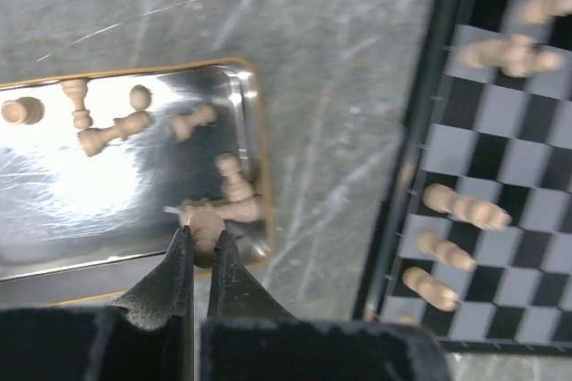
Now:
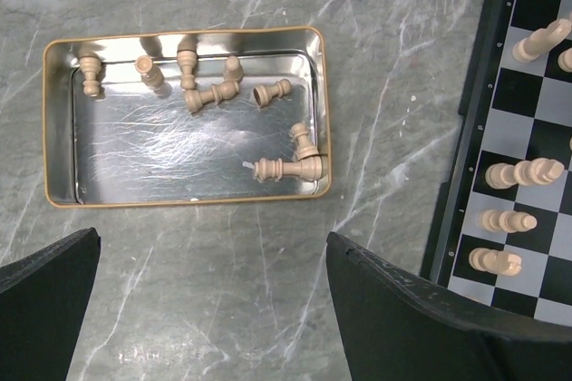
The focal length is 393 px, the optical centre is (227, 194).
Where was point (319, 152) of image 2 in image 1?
[254, 193]
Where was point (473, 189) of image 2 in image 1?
[412, 211]
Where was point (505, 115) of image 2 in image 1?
[450, 130]
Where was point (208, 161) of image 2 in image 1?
[123, 211]
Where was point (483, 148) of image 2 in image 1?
[425, 168]
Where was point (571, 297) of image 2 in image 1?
[487, 297]
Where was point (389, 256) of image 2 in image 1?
[328, 280]
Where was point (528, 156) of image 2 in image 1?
[469, 174]
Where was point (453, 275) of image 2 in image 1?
[390, 296]
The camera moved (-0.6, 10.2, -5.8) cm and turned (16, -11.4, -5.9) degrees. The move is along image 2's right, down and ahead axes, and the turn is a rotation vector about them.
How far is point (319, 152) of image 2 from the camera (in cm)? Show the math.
In image 1: (254, 193)
Lens distortion: small
With the camera's turn undone = (254, 193) rotated by (-16, 11.4, 5.9) degrees = (332, 315)
Parallax in y = 315 - 152 = 163 px
Pixels from centre = 315 - 194 = 121 px
Depth = (focal length * move down - pixels from centre * move ahead) / parallax = (393 * 10.2 - 121 * (-5.8)) / 163 = (4008.6 - (-701.8)) / 163 = 4710.4 / 163 = 28.9 cm
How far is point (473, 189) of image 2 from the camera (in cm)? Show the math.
In image 1: (412, 211)
Lens distortion: small
With the camera's turn undone = (412, 211) rotated by (-16, 11.4, 5.9) degrees = (526, 364)
Parallax in y = 364 - 189 = 175 px
Pixels from centre = 364 - 194 = 170 px
Depth = (focal length * move down - pixels from centre * move ahead) / parallax = (393 * 10.2 - 170 * (-5.8)) / 175 = (4008.6 - (-986)) / 175 = 4994.6 / 175 = 28.5 cm
